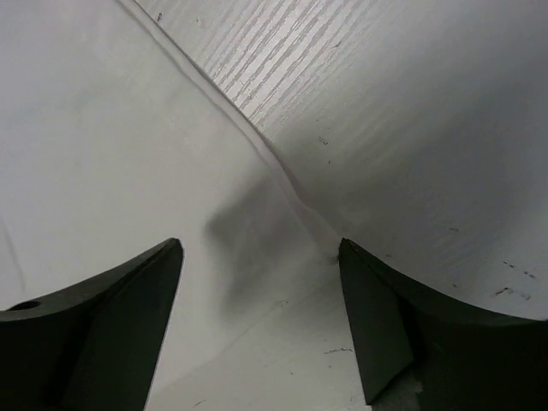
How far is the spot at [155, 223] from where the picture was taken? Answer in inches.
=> Somewhere near 6.8in.
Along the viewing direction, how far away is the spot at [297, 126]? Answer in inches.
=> Depth: 5.4in.
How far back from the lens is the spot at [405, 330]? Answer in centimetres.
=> Approximately 7.7cm.
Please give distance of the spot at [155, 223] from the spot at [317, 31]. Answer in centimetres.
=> roughly 11.7cm
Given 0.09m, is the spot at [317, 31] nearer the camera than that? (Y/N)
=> N
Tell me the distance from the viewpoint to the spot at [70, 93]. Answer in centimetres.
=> Looks like 15.6cm.
